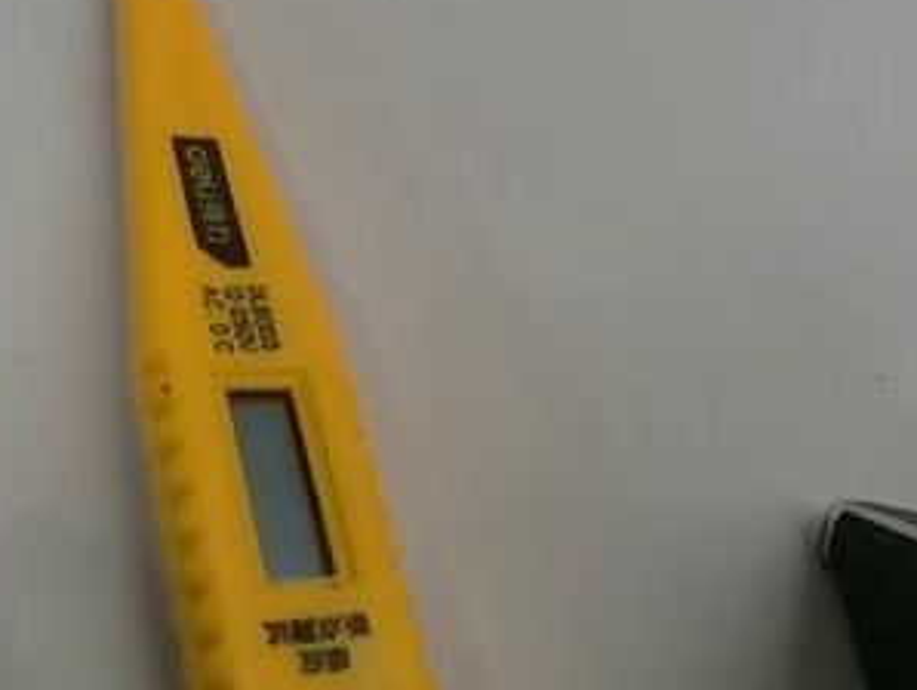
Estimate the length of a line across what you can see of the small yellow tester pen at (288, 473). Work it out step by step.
Physical span ≈ 1.7 cm
Edges: (159, 502), (370, 456)
Span in pixels = √((370 - 159)² + (502 - 456)²) = 216 px
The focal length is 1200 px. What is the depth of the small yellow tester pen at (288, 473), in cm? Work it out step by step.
Depth = focal length · physical span / span in pixels = 1200 · 1.7 / 216 = 9.4 cm
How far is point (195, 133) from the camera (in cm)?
10.5
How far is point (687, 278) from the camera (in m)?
0.111
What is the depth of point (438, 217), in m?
0.115
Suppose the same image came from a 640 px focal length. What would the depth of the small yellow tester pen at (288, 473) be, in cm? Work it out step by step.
Depth = focal length · physical span / span in pixels = 640 · 1.7 / 216 = 5.0 cm
